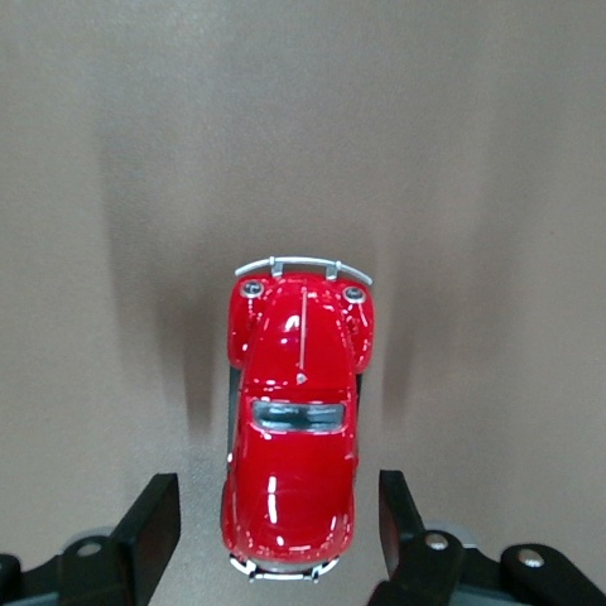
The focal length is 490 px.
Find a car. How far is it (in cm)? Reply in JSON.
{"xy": [299, 322], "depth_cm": 14.2}
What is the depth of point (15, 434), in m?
0.171
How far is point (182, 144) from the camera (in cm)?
15.5
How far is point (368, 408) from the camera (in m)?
0.179
